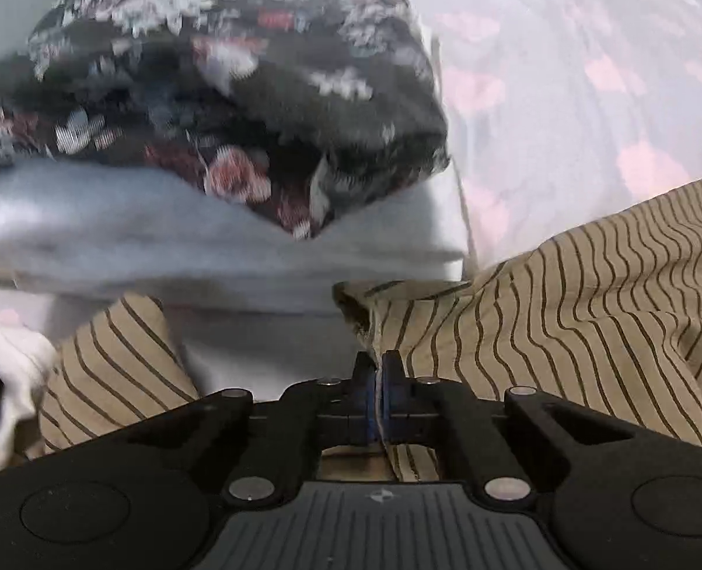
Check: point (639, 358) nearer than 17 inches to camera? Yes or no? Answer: Yes.
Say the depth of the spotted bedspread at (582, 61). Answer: 13.9 inches.
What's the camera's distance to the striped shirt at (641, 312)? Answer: 7.6 inches.
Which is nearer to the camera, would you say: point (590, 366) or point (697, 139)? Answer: Point (590, 366).
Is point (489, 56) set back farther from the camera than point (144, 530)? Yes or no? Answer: Yes.
